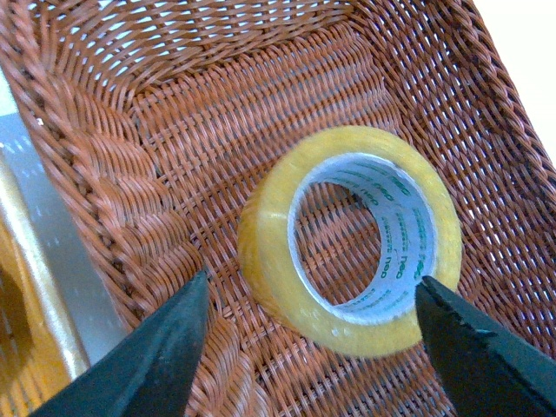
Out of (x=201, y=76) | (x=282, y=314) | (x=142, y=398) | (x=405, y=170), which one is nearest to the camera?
(x=142, y=398)

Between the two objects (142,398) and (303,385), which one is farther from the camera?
(303,385)

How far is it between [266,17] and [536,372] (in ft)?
0.696

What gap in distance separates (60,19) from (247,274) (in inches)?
5.56

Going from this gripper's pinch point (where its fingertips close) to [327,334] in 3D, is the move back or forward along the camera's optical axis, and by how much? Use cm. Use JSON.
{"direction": "forward", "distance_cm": 4.5}

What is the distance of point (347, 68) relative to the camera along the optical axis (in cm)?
23.9

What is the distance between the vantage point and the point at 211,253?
0.631 ft

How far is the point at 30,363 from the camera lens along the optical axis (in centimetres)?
16.2

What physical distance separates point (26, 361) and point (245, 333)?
10.5 cm

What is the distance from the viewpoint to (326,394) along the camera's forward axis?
0.198 metres

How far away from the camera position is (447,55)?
0.215 metres

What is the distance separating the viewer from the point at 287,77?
225 mm

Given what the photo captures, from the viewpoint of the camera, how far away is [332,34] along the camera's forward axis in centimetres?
23.8

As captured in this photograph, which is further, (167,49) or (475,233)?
(475,233)

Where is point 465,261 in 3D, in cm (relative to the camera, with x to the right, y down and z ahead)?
(13.1, 3.4, 24.1)

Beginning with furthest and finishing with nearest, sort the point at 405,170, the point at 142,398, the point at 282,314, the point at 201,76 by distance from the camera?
the point at 201,76
the point at 405,170
the point at 282,314
the point at 142,398

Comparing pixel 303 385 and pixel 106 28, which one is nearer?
pixel 106 28

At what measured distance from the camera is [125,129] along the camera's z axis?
0.602 ft

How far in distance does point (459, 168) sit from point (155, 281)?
0.202 m

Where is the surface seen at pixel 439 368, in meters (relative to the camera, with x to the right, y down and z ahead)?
(0.042, 0.040, 0.088)

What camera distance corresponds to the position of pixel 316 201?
0.705 ft

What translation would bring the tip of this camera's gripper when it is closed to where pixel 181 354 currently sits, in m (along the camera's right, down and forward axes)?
(-0.031, 0.011, -0.023)

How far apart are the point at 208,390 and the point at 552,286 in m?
0.216

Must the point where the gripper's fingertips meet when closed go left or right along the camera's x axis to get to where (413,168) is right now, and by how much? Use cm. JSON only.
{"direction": "right", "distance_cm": 6.1}

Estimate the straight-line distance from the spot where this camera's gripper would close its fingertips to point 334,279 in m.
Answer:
0.114

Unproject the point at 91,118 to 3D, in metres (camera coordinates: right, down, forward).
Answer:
(-0.084, -0.042, 0.155)

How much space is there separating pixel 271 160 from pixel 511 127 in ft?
0.471
